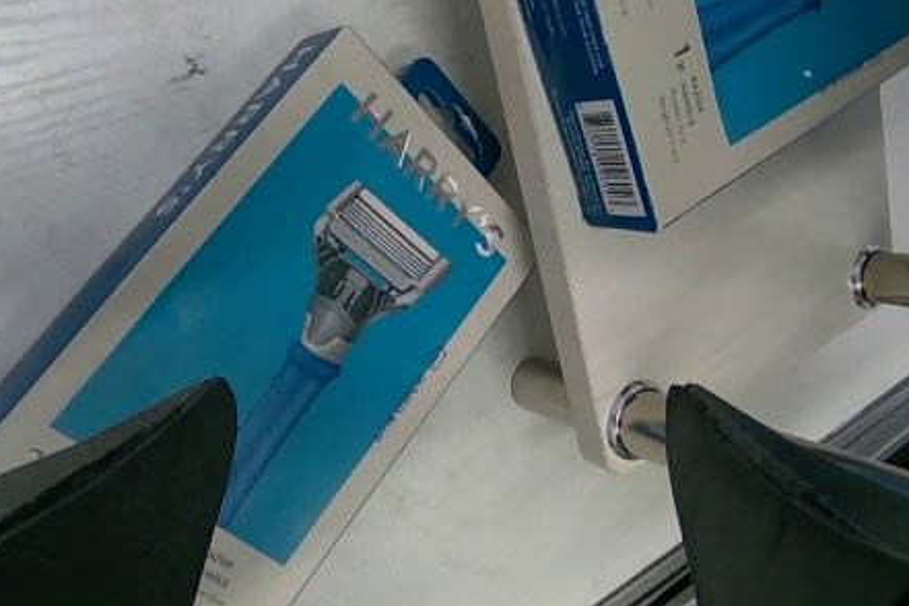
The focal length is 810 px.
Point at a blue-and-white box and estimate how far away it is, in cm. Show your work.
Location: (326, 264)
Endpoints: (116, 253), (378, 482)
Apparent size = sqrt((378 - 116)^2 + (482 - 253)^2) = 348 px
Actual size ≈ 11.4 cm
Depth = focal length * actual size / apparent size = 810 * 11.4 / 348 = 26.5 cm
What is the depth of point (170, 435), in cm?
11.8
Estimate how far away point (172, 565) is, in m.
0.118
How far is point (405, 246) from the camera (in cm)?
27.7
